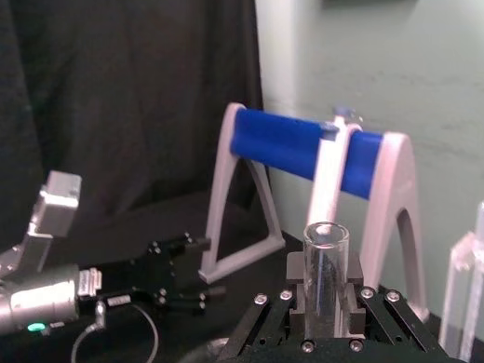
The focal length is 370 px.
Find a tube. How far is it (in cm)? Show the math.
Location: (326, 279)
Edges: (303, 282), (346, 282)
Apparent span = 346 - 303 = 43 px
Physical span ≈ 1.6 cm
Distance = focal length * physical span / apparent span = 370 * 1.6 / 43 = 13.8 cm
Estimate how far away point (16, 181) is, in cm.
67.6
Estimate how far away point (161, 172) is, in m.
0.858
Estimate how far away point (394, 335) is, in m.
0.117
